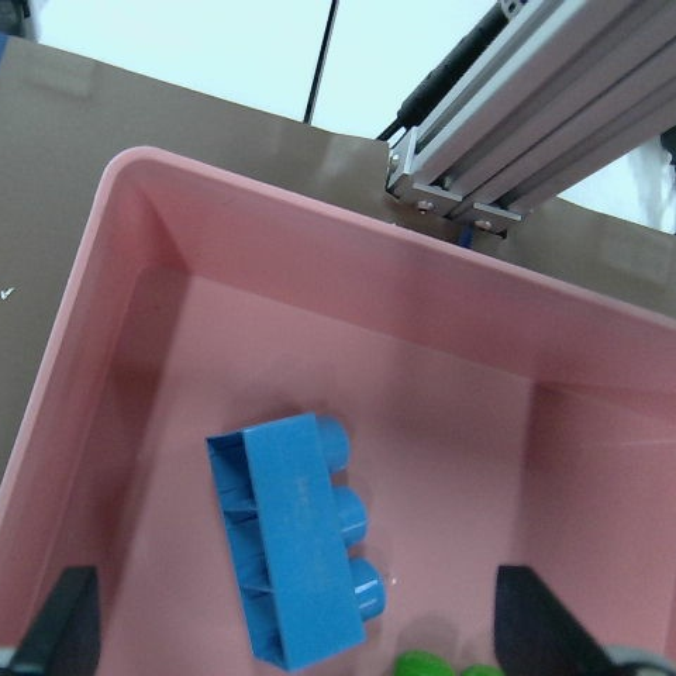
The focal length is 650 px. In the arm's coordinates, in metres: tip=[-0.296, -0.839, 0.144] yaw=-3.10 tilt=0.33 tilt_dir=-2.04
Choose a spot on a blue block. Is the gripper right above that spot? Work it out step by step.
Blue block: at (297, 549)
Spot straight below the gripper: (235, 523)
Gap right in the picture: about 0.024 m
Gap up in the picture: about -0.010 m
Picture right, in the arm's axes = (cos(yaw), sin(yaw)) = (cos(-3.10), sin(-3.10)) = (-0.999, -0.042)
Picture up, in the arm's axes = (-sin(yaw), cos(yaw)) = (0.042, -0.999)
Move = gap right * picture right + gap up * picture up = 0.024 * (-0.999, -0.042) + (-0.010) * (0.042, -0.999) = (-0.024, 0.009) m
Target = tip + move = (-0.296, -0.839) + (-0.024, 0.009) = (-0.320, -0.830) m
Length of the move = sqrt((-0.024)^2 + 0.009^2) = 0.026 m
Lined up (within 0.02 m)? 0.026 >= 0.02, so no
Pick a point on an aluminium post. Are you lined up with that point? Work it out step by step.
Aluminium post: at (530, 114)
Spot straight below the gripper: (235, 523)
Gap right in the picture: about 0.103 m
Gap up in the picture: about 0.152 m
Picture right, in the arm's axes = (cos(yaw), sin(yaw)) = (cos(-3.10), sin(-3.10)) = (-0.999, -0.042)
Picture up, in the arm's axes = (-sin(yaw), cos(yaw)) = (0.042, -0.999)
Move = gap right * picture right + gap up * picture up = 0.103 * (-0.999, -0.042) + 0.152 * (0.042, -0.999) = (-0.097, -0.156) m
Target = tip + move = (-0.296, -0.839) + (-0.097, -0.156) = (-0.393, -0.995) m
Length of the move = sqrt((-0.097)^2 + (-0.156)^2) = 0.184 m
Lined up (within 0.02 m)? 0.184 >= 0.02, so no
